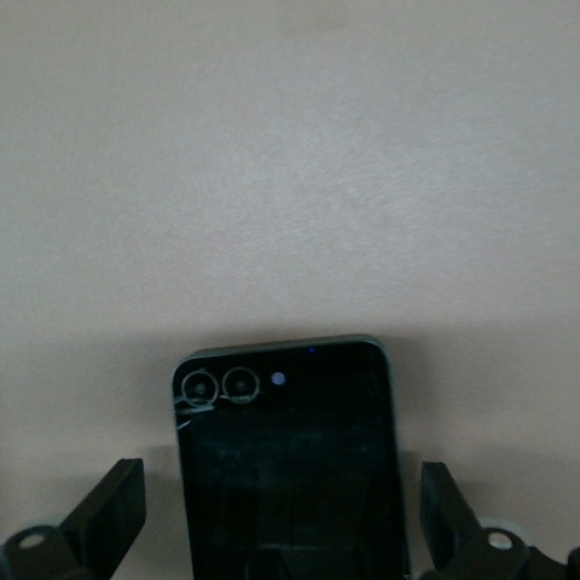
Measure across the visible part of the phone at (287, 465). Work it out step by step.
Physical size ~ 6.9 cm
Opposite edges: (181, 476), (396, 455)
Apparent size = sqrt((396 - 181)**2 + (476 - 455)**2) = 216 px
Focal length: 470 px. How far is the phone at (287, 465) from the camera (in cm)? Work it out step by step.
Depth = focal length * physical size / apparent size = 470 * 6.9 / 216 = 15.0 cm
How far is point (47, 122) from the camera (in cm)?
16.1
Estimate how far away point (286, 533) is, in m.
0.148
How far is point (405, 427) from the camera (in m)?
0.161
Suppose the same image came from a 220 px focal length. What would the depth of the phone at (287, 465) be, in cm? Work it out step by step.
Depth = focal length * physical size / apparent size = 220 * 6.9 / 216 = 7.0 cm
